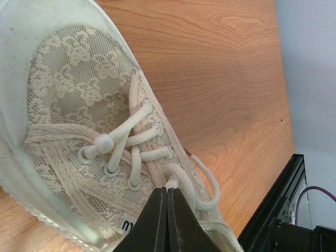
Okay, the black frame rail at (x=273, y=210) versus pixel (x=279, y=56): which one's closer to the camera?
the black frame rail at (x=273, y=210)
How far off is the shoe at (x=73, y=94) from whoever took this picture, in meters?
0.111 m
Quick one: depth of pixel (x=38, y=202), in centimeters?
9.6 cm
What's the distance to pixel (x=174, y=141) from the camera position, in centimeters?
13.7 cm
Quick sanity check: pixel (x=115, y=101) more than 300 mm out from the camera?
no
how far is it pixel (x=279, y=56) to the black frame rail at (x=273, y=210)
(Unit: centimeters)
35.8 cm
